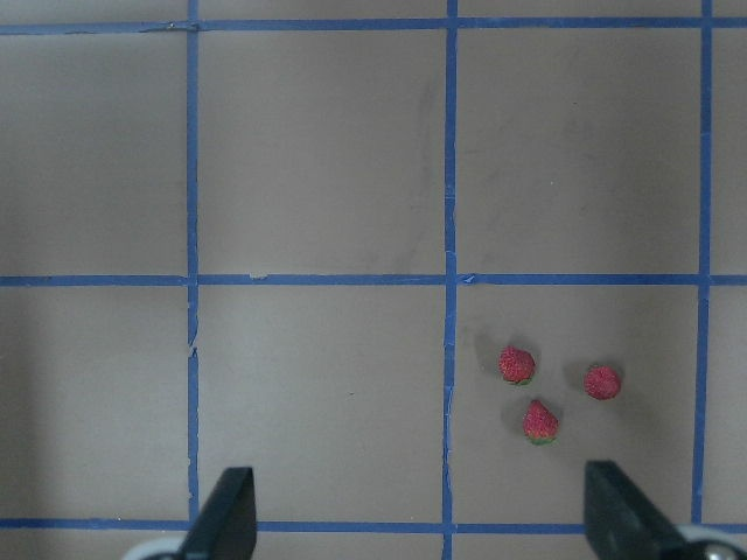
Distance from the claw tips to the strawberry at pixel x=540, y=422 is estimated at 36.2 centimeters.
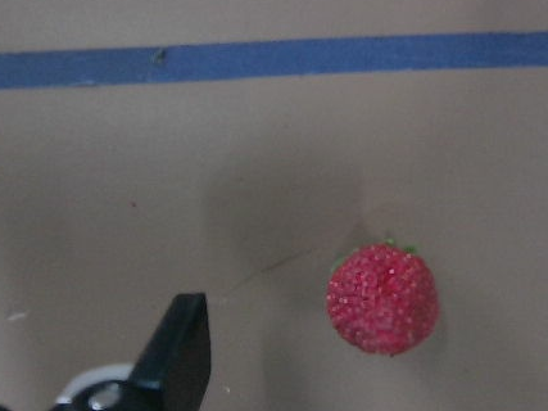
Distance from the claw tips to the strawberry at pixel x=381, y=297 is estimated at 0.6 centimeters.
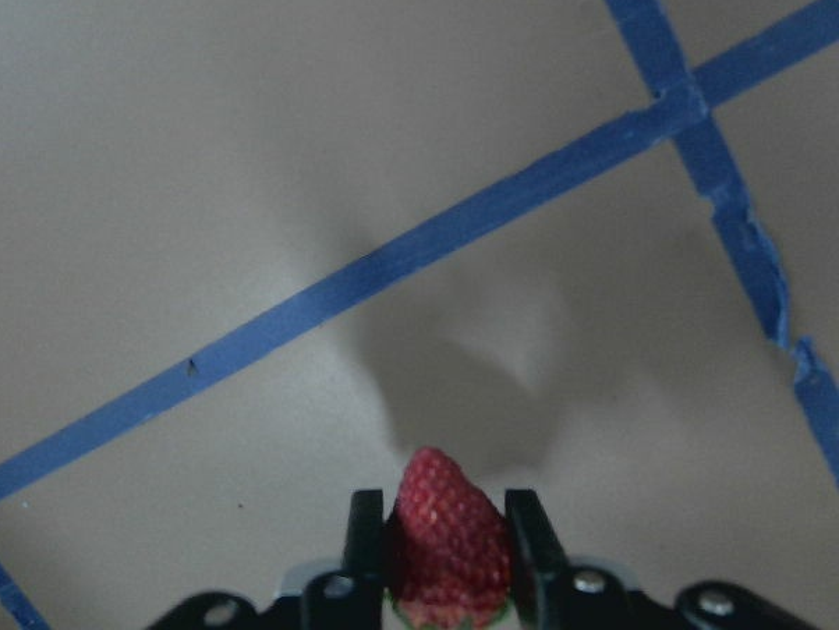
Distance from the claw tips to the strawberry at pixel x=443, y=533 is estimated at 2.7 centimeters.
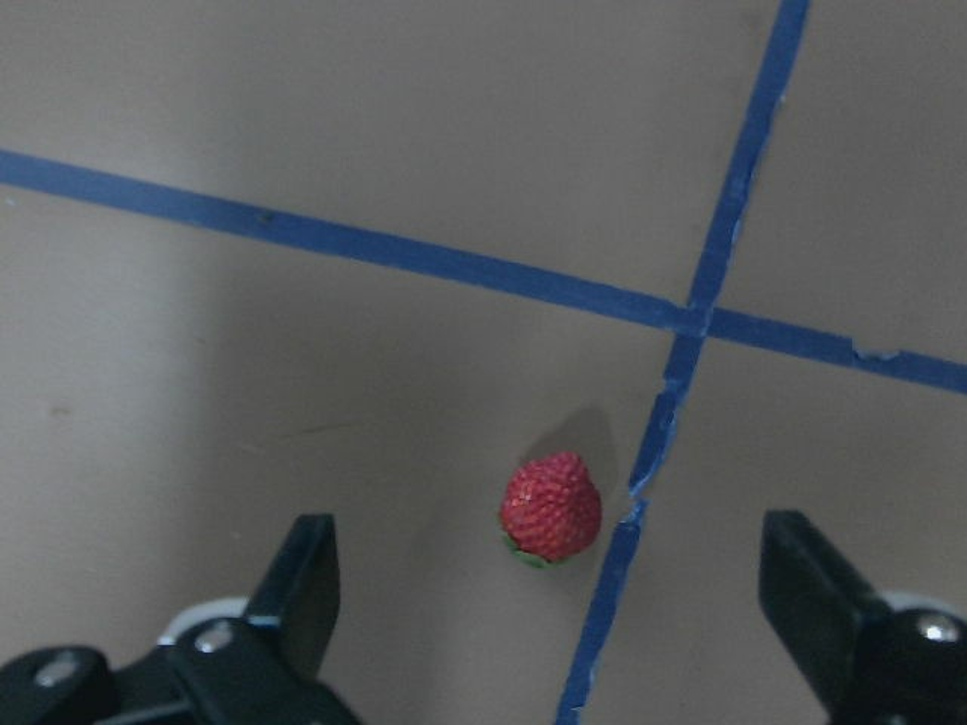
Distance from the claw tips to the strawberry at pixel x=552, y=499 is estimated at 5.2 centimeters.
